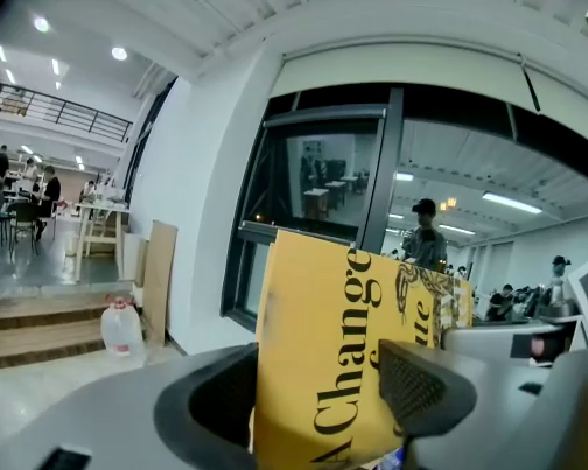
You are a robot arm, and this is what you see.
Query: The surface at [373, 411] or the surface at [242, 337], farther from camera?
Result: the surface at [242, 337]
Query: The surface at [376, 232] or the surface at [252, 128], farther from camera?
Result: the surface at [252, 128]
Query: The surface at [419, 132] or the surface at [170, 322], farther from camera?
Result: the surface at [419, 132]
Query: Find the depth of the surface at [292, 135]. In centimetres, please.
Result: about 112 centimeters
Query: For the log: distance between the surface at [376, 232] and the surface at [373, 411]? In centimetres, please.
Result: about 73 centimeters
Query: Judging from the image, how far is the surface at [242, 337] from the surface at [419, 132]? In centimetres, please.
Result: about 301 centimeters
